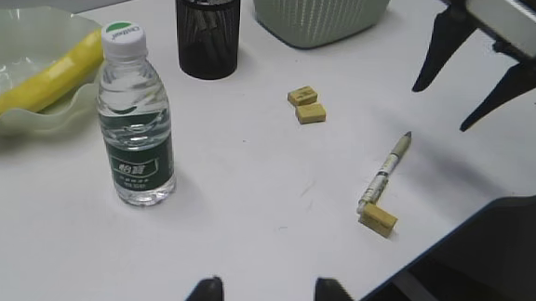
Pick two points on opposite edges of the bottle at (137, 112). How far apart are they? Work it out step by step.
Real size ≈ 5.4 cm
Edges: (100, 118), (169, 108)
Apparent size = √((169 − 100)² + (118 − 108)²) = 70 px
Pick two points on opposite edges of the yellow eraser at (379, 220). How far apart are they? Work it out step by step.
Real size ≈ 3.1 cm
Edges: (363, 211), (392, 228)
Apparent size = √((392 − 363)² + (228 − 211)²) = 34 px
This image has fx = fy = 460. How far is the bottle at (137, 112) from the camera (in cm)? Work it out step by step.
Depth = focal length × real size ÷ apparent size = 460 × 5.4 ÷ 70 = 35.5 cm
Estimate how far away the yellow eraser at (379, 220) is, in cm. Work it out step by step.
Depth = focal length × real size ÷ apparent size = 460 × 3.1 ÷ 34 = 41.9 cm
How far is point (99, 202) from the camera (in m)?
0.438
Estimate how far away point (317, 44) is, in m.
0.638
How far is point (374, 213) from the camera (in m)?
0.436
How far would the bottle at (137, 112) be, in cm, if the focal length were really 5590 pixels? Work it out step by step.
Depth = focal length × real size ÷ apparent size = 5590 × 5.4 ÷ 70 = 431.2 cm
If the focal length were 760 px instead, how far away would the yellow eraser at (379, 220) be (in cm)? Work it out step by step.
Depth = focal length × real size ÷ apparent size = 760 × 3.1 ÷ 34 = 69.3 cm
